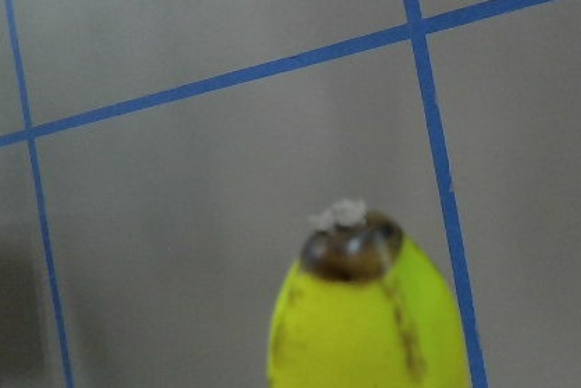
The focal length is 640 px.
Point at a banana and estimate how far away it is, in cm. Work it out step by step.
Pixel: (369, 374)
Edges: (270, 333), (462, 333)
Size in the image = 462 - 270 = 192 px
Real size ~ 3.4 cm
Distance = focal length * real size / size in the image = 640 * 3.4 / 192 = 11.3 cm
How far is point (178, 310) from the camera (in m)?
0.527
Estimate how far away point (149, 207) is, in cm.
53.7
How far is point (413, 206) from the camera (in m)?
0.417
